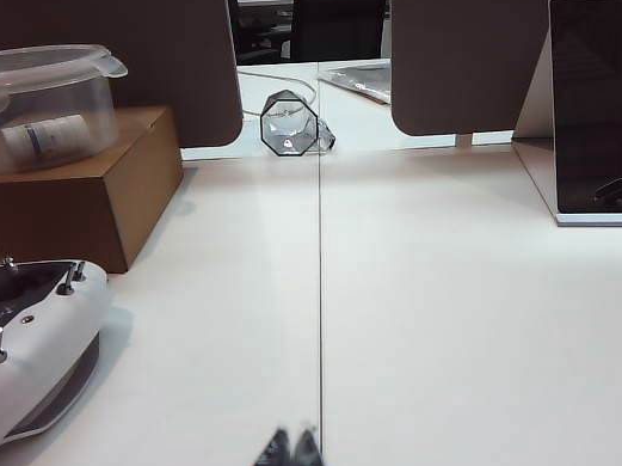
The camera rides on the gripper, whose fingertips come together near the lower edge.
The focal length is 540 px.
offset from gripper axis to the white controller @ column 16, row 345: Left: 6.9 in, down: 4.8 in
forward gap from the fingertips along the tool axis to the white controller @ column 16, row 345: 6.6 in
